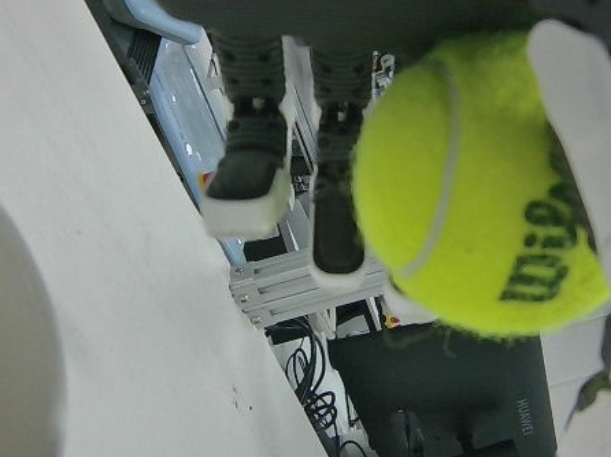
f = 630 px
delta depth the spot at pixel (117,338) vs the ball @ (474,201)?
28.9 cm.

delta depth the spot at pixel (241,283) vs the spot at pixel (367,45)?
51.7 cm.

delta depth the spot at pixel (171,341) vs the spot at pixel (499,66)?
36.8 cm.

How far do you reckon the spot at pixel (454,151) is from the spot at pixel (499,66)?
1.5 cm.

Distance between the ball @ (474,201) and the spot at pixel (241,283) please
53.0 cm.

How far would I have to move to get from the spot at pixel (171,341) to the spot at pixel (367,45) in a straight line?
39.3 cm.

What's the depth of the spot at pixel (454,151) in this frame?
9.9 cm.

